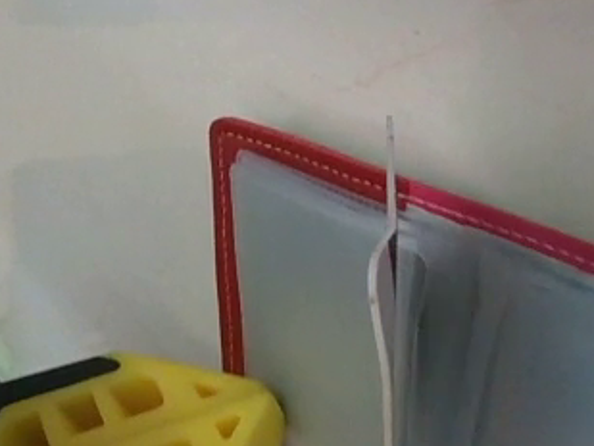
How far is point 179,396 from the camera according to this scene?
6.81 inches

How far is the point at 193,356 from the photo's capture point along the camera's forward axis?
227mm

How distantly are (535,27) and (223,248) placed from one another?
0.096 metres

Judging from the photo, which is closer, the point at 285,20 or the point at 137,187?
the point at 285,20

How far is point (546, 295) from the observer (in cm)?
12.5

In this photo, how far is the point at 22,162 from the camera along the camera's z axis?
1.018 feet

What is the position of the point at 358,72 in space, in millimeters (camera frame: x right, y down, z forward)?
(13, -30, 153)

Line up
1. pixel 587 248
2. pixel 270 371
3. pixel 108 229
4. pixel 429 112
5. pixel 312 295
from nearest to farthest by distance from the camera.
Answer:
pixel 587 248
pixel 429 112
pixel 312 295
pixel 270 371
pixel 108 229

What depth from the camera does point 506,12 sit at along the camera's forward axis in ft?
0.403

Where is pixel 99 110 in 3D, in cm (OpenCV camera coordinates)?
(-6.2, -3.6, 24.9)

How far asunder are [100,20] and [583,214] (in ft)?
0.559

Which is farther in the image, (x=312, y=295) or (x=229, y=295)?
(x=229, y=295)

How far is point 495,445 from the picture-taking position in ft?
0.455

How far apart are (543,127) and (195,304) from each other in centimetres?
12.7

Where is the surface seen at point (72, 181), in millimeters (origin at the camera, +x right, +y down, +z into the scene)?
(-78, -14, 274)

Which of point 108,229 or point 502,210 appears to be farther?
point 108,229

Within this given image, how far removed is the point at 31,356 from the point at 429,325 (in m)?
0.244

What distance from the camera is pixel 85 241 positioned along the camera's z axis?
0.274 m

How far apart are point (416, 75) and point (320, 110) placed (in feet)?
0.095

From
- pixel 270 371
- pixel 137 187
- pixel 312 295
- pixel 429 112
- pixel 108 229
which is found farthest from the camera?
pixel 108 229

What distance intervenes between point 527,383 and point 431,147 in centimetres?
4.7

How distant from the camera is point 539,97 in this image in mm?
120

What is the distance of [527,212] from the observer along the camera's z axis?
0.126 m
